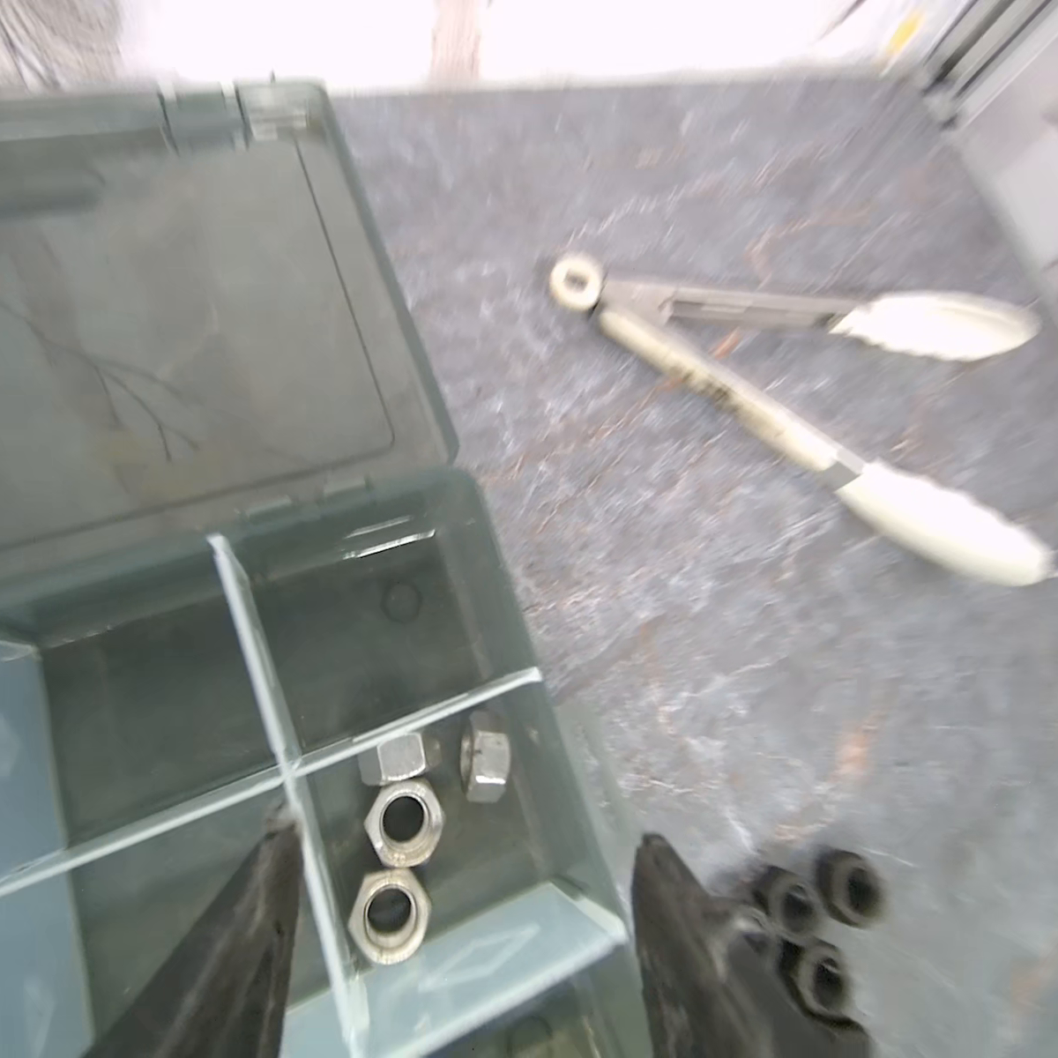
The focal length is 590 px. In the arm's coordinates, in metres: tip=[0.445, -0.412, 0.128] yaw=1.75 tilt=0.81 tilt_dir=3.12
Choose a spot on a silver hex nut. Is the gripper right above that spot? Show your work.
Silver hex nut: pixel (485, 751)
Going straight down, the gripper lands at: (393, 800)
Offset right in the image ≈ 0.027 m
Offset up in the image ≈ 0.014 m
Image right, in the arm's axes = (cos(yaw), sin(yaw)) = (cos(1.75), sin(1.75)) = (-0.178, 0.984)
Image up, in the arm's axes = (-sin(yaw), cos(yaw)) = (-0.984, -0.178)
Move = offset right × image right + offset up × image up = 0.027 × (-0.178, 0.984) + 0.014 × (-0.984, -0.178) = (-0.019, 0.024) m
Target = tip + move = (0.445, -0.412) + (-0.019, 0.024) = (0.426, -0.388) m
Distance to move = √((-0.019)² + 0.024²) = 0.031 m
Lined up (within 0.02 m)? 0.031 ≥ 0.02, so no
